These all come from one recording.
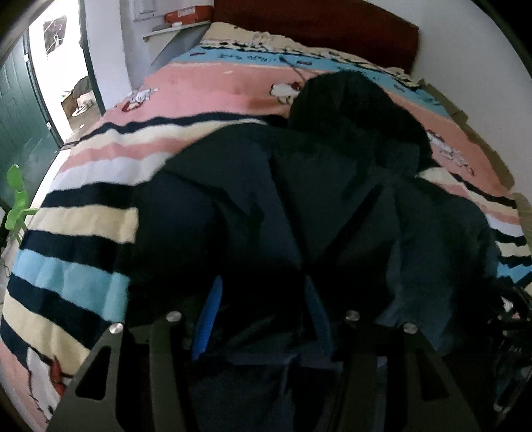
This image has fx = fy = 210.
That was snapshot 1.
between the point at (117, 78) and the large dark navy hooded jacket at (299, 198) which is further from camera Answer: the point at (117, 78)
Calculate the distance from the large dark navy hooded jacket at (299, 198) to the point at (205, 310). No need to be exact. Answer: approx. 10 centimeters
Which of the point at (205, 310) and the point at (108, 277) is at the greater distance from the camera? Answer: the point at (108, 277)
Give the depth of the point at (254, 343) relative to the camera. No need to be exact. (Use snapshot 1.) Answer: approx. 11 centimeters
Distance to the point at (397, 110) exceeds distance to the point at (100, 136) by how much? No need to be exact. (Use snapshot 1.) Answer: approx. 5 centimeters
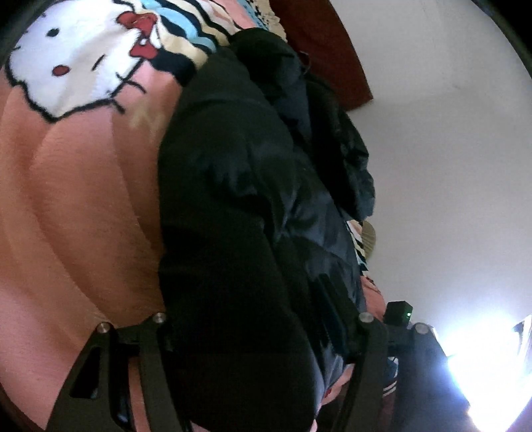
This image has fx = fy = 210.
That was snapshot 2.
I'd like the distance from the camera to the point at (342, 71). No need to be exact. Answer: approx. 132 centimeters
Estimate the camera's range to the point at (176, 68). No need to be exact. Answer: approx. 12 centimeters
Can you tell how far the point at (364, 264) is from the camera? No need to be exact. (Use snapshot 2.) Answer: approx. 91 centimeters
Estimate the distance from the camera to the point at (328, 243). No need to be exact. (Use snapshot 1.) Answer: approx. 14 centimeters
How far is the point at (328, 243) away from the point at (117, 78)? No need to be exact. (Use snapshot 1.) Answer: approx. 127 centimeters
